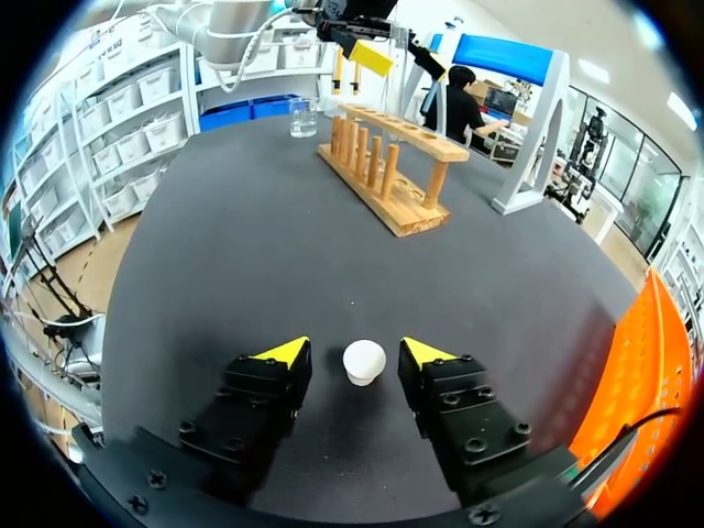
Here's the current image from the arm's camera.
What is the range offset of the point at 515,178 behind the point at 463,325? Report lengths in inches.

3.6 inches

Let me know the depth of the point at 263,128. Report lengths in inches.

20.0 inches

Estimate how far from the lens the point at 517,128 is. Report lengths in inches.

50.7 inches

How far back from the lens is the point at 352,300? Report lengths in inches.

6.5 inches

Which sits further from the lens, the point at 517,114 or the point at 469,395?

The point at 517,114

